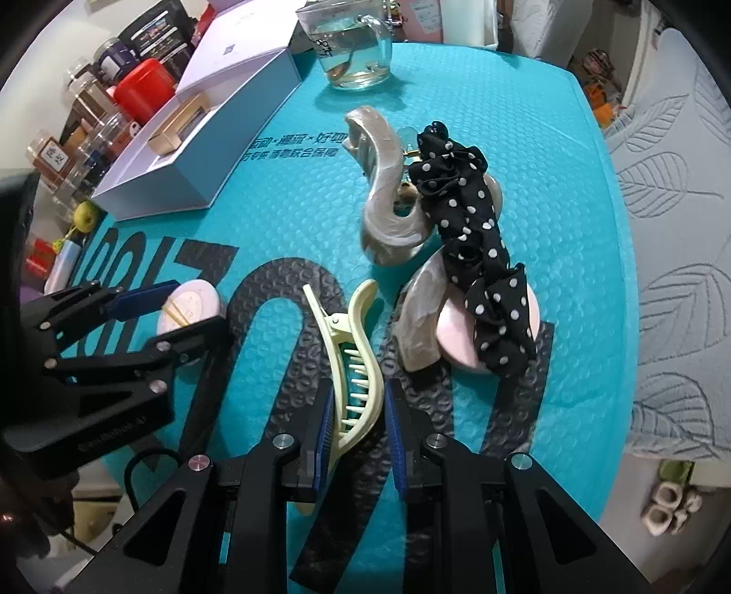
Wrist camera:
Measure the straight-line distance from pixel (138, 177) to pixel (172, 355). Answer in cm.
=> 18.8 centimeters
Tell me the distance from the viewpoint to pixel (287, 260). Answer in cm.
=> 16.5 centimeters
Let me know whether pixel (416, 94) is farther from the camera than 10 centimeters.
=> yes
Looking at this photo, what's the depth of pixel (138, 177), in cm?
=> 17.0 centimeters
Of pixel (172, 355) and pixel (304, 398), which sits deeper in the scene?
=> pixel (304, 398)
Distance of pixel (298, 492) from the lens, in cm?
=> 6.1 centimeters
Need depth of pixel (437, 421) from the camera. Answer in cm.
=> 11.7 centimeters
